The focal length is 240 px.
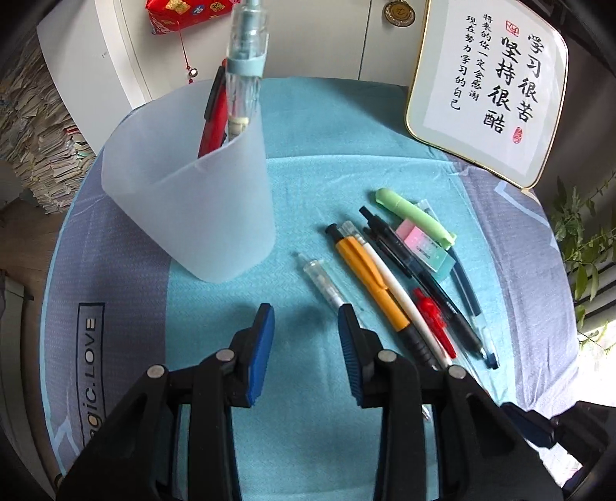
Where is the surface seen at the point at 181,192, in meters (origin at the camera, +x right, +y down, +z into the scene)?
(-0.041, -0.019, 0.067)

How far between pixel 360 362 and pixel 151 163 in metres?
0.132

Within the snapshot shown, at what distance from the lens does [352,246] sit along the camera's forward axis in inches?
5.74

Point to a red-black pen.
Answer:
(214, 112)

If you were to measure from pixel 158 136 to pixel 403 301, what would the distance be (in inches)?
6.49

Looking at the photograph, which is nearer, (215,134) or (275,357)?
(215,134)

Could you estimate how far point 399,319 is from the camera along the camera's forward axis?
5.04 inches

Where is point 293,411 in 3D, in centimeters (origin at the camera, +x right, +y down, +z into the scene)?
(-0.9, 9.1, 11.2)

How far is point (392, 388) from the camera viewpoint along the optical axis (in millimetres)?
60

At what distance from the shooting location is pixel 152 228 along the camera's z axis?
0.263 feet

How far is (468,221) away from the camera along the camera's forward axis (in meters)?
0.171

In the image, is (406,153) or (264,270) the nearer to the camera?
(264,270)

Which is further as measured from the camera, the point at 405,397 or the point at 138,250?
the point at 138,250

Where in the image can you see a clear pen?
[244,69]

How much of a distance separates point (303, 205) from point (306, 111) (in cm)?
13.0

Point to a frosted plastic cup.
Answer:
[189,192]

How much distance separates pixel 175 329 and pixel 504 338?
23.9cm

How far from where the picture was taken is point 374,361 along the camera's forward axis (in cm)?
7.6

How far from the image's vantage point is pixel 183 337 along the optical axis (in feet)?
0.416

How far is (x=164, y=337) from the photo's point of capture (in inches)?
4.94
